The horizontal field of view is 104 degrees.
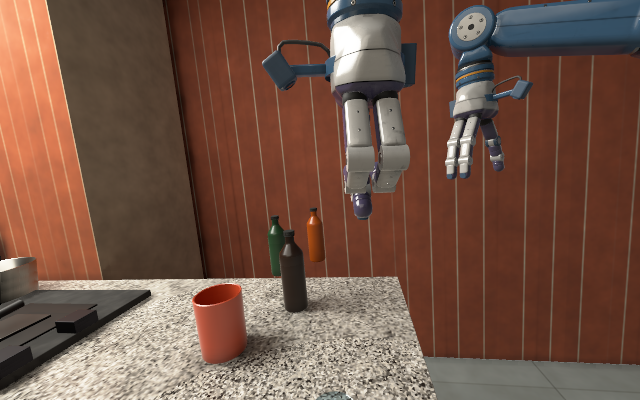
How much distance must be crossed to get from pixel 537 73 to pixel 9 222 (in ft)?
8.819

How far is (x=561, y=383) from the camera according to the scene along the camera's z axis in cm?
142.4

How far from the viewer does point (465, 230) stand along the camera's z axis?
5.072ft

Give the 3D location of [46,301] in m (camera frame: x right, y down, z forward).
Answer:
(-0.893, 0.332, 0.830)

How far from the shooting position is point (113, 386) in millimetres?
487

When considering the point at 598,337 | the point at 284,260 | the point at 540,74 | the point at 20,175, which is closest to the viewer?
the point at 284,260

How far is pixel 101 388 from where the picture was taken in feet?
1.590

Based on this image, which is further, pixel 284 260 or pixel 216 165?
pixel 216 165

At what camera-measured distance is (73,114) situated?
1019 mm

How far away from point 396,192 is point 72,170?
158.5 centimetres

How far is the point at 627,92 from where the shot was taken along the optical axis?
1.325 meters

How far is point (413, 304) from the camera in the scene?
166.1cm

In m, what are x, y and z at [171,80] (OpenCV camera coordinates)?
(-0.921, -0.741, 1.575)

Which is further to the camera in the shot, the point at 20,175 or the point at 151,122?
the point at 151,122

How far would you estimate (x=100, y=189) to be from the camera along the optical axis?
3.629 ft

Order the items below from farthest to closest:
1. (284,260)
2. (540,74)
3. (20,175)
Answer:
(540,74) > (20,175) > (284,260)

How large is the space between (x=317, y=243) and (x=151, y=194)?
98.7cm

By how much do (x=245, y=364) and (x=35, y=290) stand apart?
0.983 metres

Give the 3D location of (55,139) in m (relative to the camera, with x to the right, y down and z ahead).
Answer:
(-1.074, -0.246, 1.032)

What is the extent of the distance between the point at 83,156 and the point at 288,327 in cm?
110.7

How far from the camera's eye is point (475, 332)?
162.3 centimetres

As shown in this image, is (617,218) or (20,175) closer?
(20,175)

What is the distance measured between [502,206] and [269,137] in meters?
1.481
